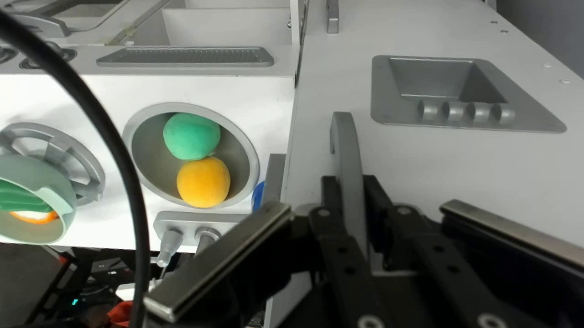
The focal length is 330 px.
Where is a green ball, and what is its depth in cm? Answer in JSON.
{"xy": [191, 133], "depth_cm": 38.5}
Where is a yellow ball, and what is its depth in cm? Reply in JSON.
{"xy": [203, 179], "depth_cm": 40.5}
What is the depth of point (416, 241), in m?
0.103
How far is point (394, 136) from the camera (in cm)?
24.7
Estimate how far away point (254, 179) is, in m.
0.401
